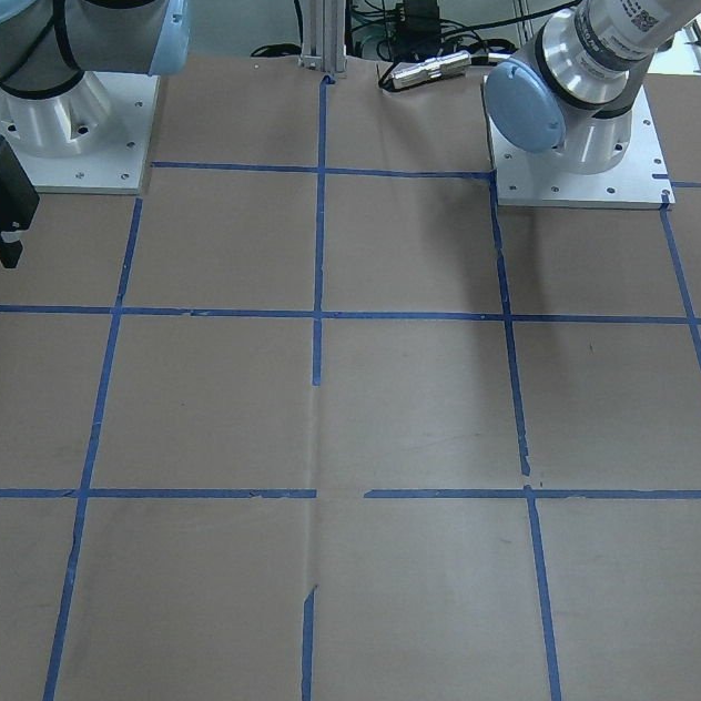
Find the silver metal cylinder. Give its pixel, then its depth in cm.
(409, 75), 116.8 cm
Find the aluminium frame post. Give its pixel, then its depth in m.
(324, 49), 1.160 m
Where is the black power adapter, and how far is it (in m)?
(420, 11), 2.284 m
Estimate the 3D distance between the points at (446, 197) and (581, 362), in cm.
30.8
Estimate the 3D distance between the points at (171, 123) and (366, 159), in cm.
29.2
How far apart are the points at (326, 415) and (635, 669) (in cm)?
42.3
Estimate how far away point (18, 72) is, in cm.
96.0
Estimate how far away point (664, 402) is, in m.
0.93
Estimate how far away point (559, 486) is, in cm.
86.9
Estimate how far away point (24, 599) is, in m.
0.78
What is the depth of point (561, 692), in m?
0.76
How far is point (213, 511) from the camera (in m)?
0.84
